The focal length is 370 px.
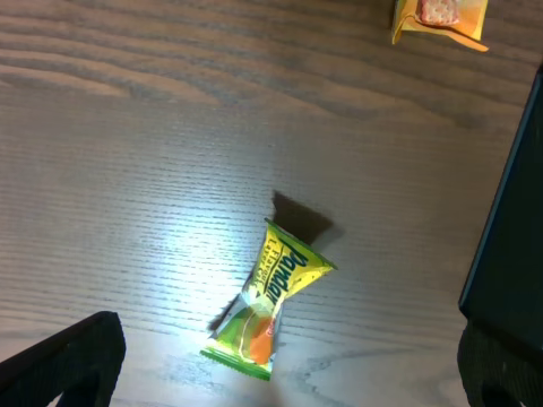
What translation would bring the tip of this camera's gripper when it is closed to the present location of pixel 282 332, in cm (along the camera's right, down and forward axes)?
(0.5, 6.9, 19.7)

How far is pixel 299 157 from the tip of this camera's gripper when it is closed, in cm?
17.2

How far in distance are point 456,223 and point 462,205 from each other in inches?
0.56

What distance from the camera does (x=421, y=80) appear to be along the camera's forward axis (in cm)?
23.8

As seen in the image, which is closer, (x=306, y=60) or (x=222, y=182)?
(x=306, y=60)

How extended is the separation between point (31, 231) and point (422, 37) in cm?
30.0

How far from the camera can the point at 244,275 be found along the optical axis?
0.277 meters

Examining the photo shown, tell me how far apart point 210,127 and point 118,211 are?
90mm

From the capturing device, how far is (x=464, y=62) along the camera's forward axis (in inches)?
9.24

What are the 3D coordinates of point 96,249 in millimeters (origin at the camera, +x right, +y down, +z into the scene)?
(-127, 33, 273)

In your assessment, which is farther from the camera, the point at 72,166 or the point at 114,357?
the point at 72,166

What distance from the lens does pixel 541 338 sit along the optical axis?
20.7 cm

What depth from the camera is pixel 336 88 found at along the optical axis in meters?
0.240

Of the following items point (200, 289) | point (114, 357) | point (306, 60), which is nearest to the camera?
point (114, 357)

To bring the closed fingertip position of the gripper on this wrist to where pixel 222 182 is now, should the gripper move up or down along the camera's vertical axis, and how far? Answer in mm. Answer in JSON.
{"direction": "up", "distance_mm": 48}

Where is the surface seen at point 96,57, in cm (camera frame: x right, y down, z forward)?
(-11.0, -9.3, 23.6)

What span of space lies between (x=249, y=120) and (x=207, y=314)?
0.498 ft

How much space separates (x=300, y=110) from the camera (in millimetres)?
244

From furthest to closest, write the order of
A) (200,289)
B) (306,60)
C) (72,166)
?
(200,289) > (72,166) > (306,60)

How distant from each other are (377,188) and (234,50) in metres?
0.133

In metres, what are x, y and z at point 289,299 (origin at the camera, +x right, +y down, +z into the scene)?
(0.014, 0.074, 0.283)

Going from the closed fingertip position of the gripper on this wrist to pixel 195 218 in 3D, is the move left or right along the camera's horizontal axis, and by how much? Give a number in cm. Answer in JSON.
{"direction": "left", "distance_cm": 5.8}

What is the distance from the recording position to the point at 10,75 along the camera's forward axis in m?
0.240

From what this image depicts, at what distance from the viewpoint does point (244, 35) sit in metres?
0.232

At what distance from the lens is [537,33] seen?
229mm

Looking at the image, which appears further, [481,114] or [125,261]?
[125,261]

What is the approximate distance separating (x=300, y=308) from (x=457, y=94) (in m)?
0.191
